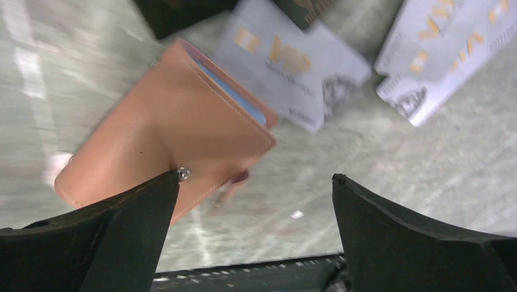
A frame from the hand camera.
Say whether the arm needs to shift left or right to align with the wallet at (189, 123). Answer in a sentence.
The wallet at (189, 123) lies to the gripper's left.
What is the distance between the camera and the wallet at (189, 123)? [centimeters] No need to be exact. Answer in a sentence.
From where the picture was taken, the wallet at (189, 123) is about 13 cm away.
